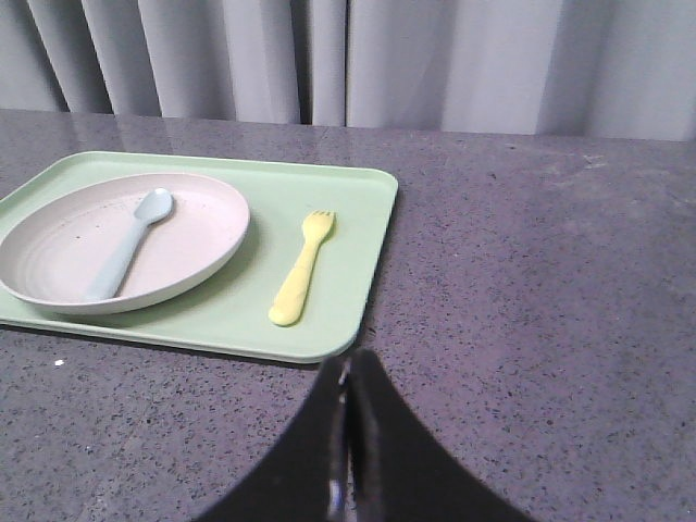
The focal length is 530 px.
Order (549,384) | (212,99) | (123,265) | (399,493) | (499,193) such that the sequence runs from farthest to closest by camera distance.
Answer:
(212,99), (499,193), (123,265), (549,384), (399,493)

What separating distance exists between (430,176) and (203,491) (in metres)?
0.384

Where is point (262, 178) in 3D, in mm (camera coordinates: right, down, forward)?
(-87, -74, 569)

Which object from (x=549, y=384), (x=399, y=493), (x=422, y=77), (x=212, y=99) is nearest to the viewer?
(x=399, y=493)

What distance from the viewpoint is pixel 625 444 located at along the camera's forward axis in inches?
11.65

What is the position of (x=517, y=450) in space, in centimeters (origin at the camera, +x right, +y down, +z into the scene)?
(9.4, 11.1, 29.5)

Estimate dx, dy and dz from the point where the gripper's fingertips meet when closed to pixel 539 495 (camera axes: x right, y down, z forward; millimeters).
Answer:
(96, 93, 158)

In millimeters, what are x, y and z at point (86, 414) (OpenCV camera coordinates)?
(-156, 101, 327)

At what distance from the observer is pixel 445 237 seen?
469 mm

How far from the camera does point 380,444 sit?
0.078 m

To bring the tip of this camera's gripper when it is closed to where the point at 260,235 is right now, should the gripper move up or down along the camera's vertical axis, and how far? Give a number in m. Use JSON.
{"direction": "up", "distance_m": 0.044}

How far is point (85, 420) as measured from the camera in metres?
0.323

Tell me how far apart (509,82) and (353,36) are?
18.9 cm

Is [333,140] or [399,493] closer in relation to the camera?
[399,493]

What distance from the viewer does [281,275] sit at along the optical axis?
0.430 m

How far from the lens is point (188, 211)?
50.3cm

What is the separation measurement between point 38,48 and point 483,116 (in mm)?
607

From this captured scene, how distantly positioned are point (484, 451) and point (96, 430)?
8.82 inches

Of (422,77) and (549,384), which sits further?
(422,77)

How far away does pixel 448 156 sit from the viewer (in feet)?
1.989

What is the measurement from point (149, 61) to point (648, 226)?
2.103 ft

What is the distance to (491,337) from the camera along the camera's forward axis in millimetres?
367

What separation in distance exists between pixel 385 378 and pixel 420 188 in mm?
459

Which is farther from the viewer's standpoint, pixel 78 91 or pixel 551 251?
pixel 78 91

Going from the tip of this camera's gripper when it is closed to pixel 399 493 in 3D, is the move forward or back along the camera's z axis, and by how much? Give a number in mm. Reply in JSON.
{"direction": "back", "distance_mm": 51}

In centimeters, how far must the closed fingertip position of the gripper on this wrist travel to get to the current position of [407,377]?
23.2

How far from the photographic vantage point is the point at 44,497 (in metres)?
0.284
